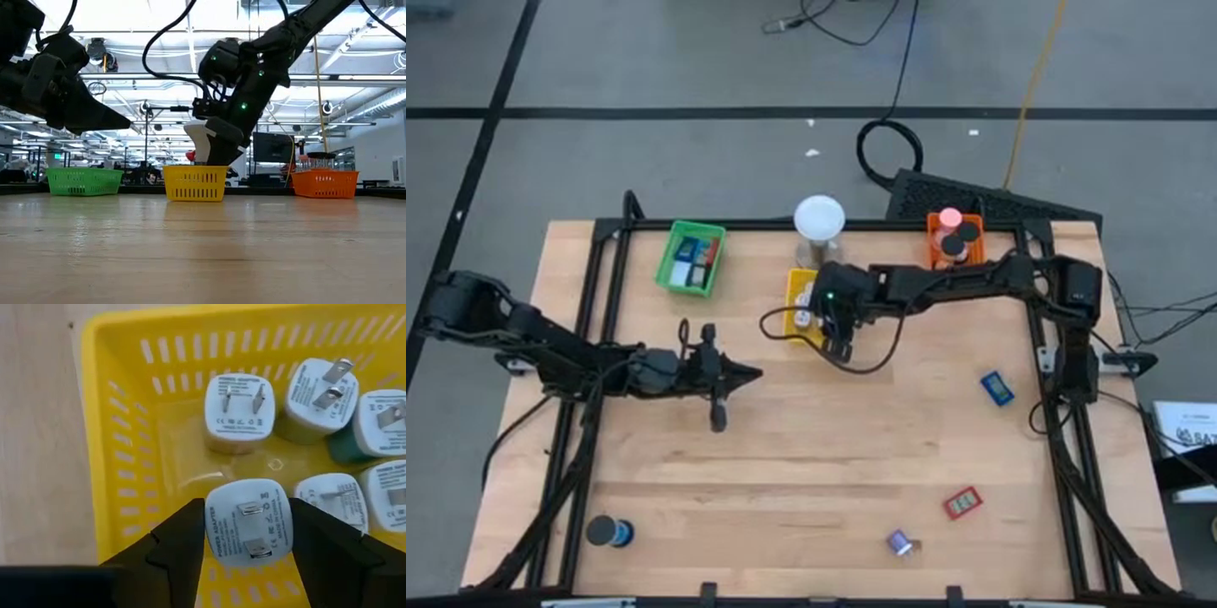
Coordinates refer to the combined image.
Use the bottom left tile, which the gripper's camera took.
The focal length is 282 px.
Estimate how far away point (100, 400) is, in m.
0.10
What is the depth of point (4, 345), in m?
0.15
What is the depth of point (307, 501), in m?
0.11
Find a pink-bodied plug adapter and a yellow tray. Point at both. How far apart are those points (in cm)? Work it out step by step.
Pink-bodied plug adapter: pixel (245, 520), depth ~ 9.6 cm
Yellow tray: pixel (119, 434), depth ~ 10.8 cm
Offset across the image ~ 5.7 cm
Depth offset = 10.8 - 9.6 = 1.2 cm
Straight-line distance = sqrt(offset across the image**2 + depth offset**2) = sqrt(5.7**2 + 1.2**2) = 5.8 cm
